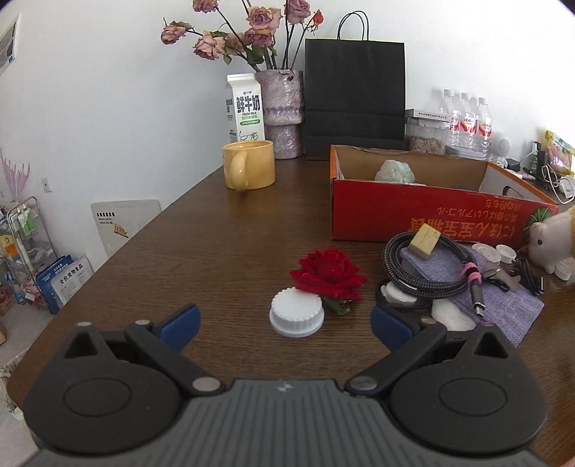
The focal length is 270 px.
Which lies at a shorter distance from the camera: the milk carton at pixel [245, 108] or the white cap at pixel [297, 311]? The white cap.
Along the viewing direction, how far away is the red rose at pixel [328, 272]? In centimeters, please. Approx. 20.1 centimeters.
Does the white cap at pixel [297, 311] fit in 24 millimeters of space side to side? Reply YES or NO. NO.
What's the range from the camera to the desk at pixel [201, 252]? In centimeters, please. Approx. 29.4 centimeters.
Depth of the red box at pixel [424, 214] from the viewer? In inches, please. Approx. 10.3 inches.
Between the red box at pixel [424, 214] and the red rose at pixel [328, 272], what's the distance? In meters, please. Approx. 0.142 meters.
